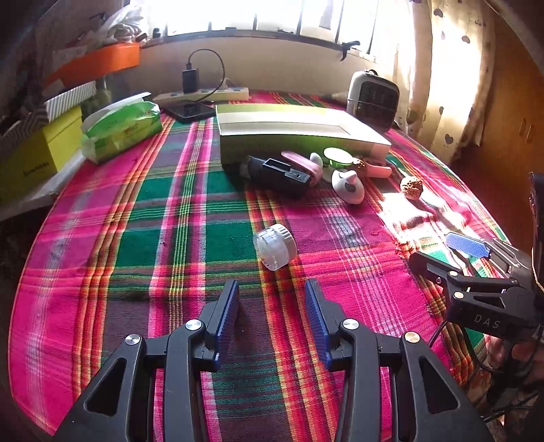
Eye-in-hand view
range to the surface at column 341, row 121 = 14.0 inches.
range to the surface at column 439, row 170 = 12.9 inches.
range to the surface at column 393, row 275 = 5.7 inches.
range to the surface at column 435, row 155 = 29.2 inches.
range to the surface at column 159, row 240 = 5.8 inches.
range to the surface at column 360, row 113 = 14.4 inches.
